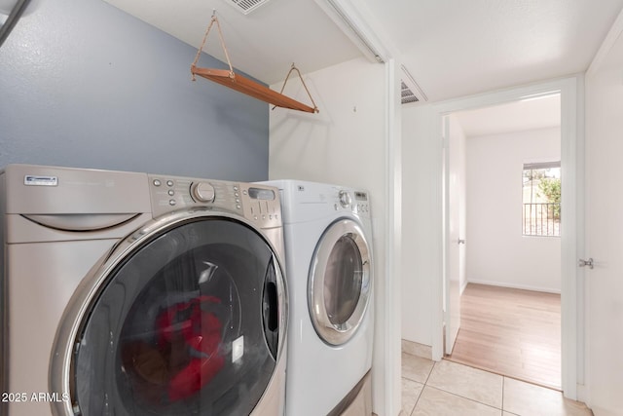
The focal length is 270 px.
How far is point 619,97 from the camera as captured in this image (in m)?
1.31

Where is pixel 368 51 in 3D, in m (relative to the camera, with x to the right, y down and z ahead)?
(0.31, -0.84, 1.45)

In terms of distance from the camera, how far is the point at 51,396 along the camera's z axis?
508mm

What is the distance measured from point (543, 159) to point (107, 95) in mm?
5487

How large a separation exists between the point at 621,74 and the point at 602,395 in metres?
1.67

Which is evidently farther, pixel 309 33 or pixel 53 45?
pixel 309 33

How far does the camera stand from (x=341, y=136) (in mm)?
1733

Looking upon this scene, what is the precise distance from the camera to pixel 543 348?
246 cm

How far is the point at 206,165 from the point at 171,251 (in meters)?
1.10

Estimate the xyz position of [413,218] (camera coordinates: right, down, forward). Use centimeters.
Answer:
(91, 10, 241)

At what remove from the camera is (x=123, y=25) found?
4.39 ft

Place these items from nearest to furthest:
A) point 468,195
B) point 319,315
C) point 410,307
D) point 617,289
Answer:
point 319,315
point 617,289
point 410,307
point 468,195

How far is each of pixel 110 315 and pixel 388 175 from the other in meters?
1.36

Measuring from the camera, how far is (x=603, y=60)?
4.91 feet

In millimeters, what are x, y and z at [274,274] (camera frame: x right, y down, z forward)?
(-130, 230, 939)

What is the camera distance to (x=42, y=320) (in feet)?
1.64

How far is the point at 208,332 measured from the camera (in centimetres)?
76

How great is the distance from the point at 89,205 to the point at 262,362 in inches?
26.7

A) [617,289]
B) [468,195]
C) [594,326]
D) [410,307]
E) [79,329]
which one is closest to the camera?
[79,329]

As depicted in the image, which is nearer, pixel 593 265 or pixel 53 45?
pixel 53 45

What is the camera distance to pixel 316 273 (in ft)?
3.52

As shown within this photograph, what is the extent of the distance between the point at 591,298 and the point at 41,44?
311 cm

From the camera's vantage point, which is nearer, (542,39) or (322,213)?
(322,213)
